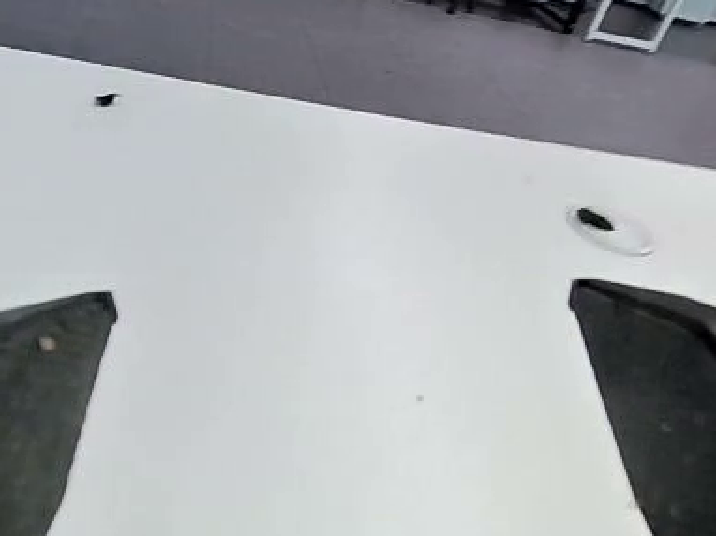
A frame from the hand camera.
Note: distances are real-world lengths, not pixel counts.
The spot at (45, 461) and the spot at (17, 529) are 0.9 cm apart.
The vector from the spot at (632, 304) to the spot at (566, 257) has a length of 35.9 cm.
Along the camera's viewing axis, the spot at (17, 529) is 6.6 cm out.
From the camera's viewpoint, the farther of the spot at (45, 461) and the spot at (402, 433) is the spot at (402, 433).
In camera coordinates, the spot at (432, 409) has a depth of 27.6 cm.
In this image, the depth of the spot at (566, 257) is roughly 42.9 cm.
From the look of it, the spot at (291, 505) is 21.8 cm from the camera.
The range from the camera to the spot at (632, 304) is 8.7 cm.
